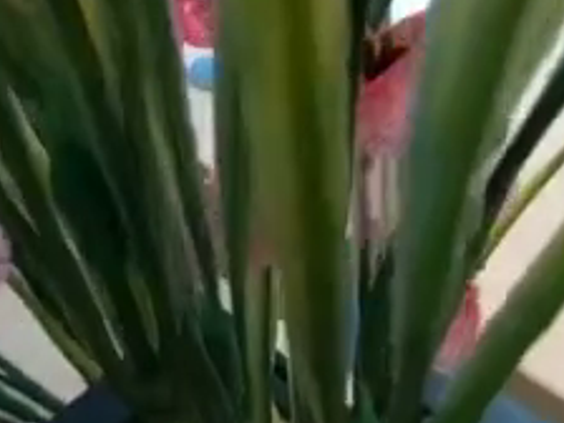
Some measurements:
Estimate depth: point (44, 139). Give it in cm. Format: JSON
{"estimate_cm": 7.8}
Estimate depth: point (84, 245). Give it in cm. Format: JSON
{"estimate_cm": 8.3}
Estimate depth: point (404, 391). Give it in cm. Format: JSON
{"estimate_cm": 8.7}
Estimate depth: point (3, 172). Give it in cm. Format: JSON
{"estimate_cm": 7.9}
Estimate depth: point (66, 127). Give it in cm. Format: JSON
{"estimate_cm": 7.8}
Estimate depth: point (530, 371). Give it in cm. Format: JSON
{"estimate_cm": 42.5}
